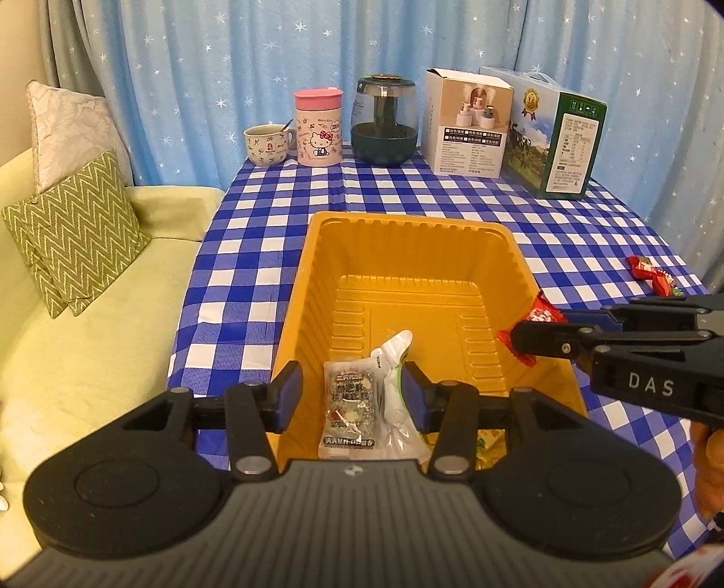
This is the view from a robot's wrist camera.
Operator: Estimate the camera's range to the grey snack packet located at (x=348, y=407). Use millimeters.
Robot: 234 millimeters
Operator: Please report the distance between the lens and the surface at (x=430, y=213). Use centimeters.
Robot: 47.0 centimeters
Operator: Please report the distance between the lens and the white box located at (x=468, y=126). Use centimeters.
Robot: 51.6 centimeters
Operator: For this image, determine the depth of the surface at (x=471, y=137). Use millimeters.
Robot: 530 millimeters
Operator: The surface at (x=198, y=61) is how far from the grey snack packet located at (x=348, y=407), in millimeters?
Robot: 1005 millimeters
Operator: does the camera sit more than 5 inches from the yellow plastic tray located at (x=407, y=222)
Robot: yes
